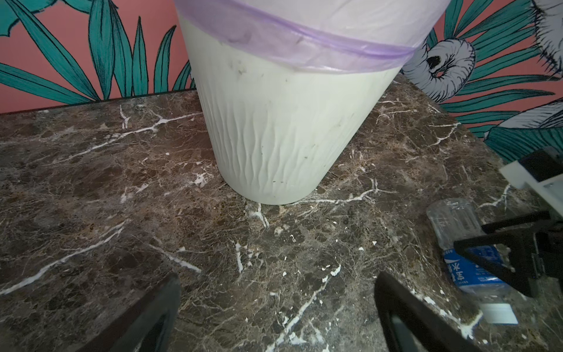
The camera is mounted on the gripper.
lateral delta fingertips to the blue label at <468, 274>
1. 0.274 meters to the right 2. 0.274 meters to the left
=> 1
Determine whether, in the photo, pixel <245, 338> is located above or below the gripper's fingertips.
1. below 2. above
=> 1
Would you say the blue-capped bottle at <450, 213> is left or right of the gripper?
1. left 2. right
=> 2
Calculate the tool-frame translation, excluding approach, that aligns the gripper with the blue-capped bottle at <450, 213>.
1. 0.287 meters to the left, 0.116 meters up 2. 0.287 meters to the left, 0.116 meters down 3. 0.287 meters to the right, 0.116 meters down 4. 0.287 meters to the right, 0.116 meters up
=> 3
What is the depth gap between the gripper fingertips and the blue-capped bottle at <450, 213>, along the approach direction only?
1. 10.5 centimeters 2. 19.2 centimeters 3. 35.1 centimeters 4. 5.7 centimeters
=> 2
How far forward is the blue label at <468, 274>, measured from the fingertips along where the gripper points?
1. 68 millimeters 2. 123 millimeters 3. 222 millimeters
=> 2
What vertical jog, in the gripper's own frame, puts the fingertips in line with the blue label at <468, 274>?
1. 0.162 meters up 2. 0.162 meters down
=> 2
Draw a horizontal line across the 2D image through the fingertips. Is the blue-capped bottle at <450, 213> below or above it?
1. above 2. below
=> 1
